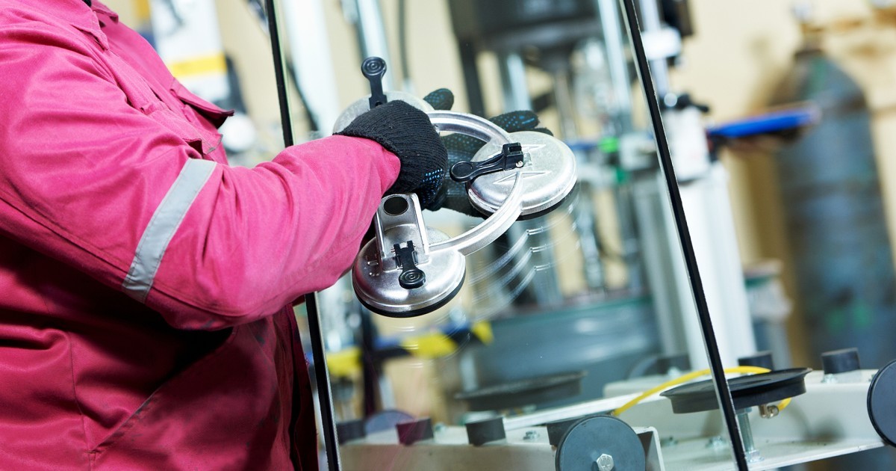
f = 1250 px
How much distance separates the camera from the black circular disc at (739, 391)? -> 214.0 centimeters from the camera.
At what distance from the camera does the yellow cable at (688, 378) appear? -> Roughly 249.9 centimeters from the viewpoint.
